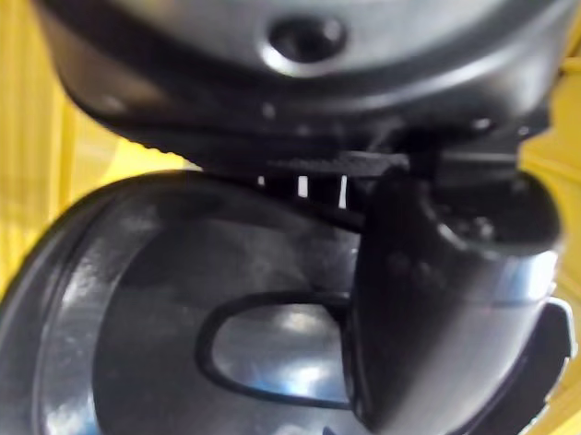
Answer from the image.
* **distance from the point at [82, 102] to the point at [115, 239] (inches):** 1.5
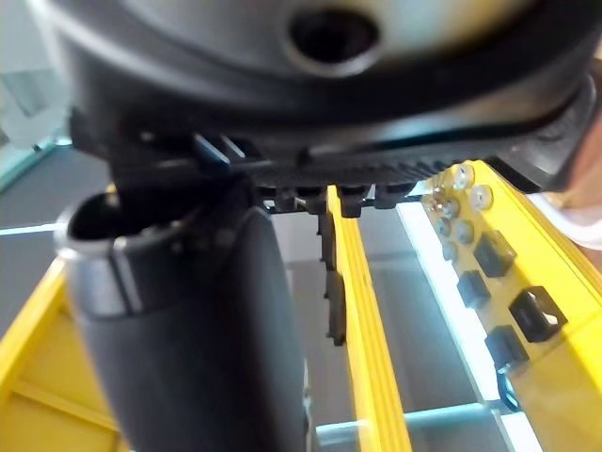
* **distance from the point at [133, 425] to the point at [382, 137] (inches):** 3.0
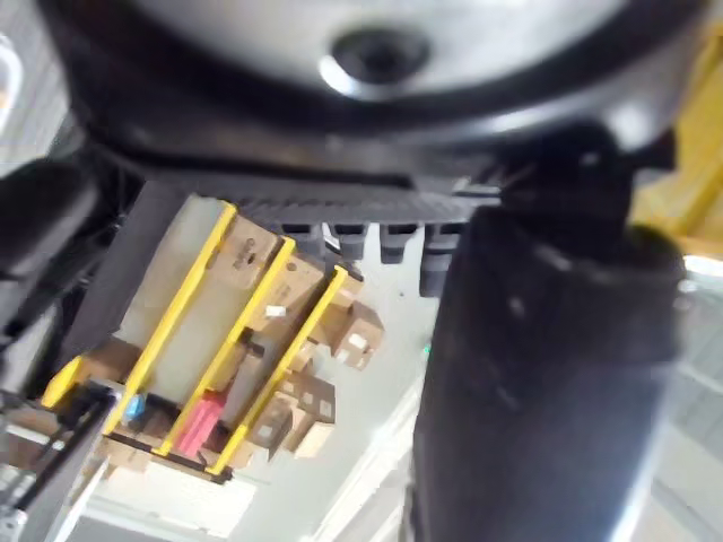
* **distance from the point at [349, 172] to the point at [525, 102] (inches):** 1.0
